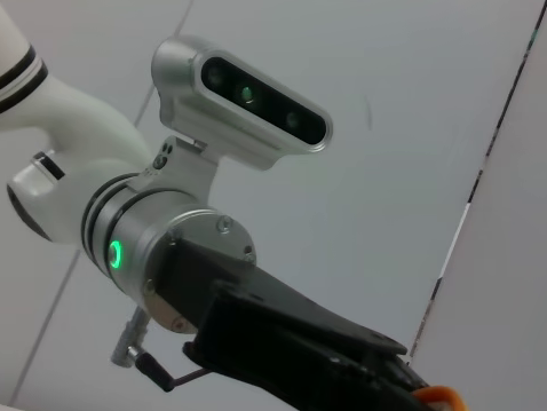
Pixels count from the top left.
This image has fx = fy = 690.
<question>Could you estimate how far the surface at (237, 13) is from the camera in cm?</question>
<answer>Approx. 78 cm.</answer>
<question>From where this photo was taken, how far away is the surface at (306, 15) in cm?</question>
<answer>Approx. 80 cm.</answer>
<question>Which one is closer up, the surface at (22, 313) or the surface at (501, 74)?</question>
<answer>The surface at (22, 313).</answer>
<question>Give the 3D distance separating the surface at (501, 74) and the surface at (306, 15). (Unit: cm)</question>
<answer>Approx. 28 cm.</answer>
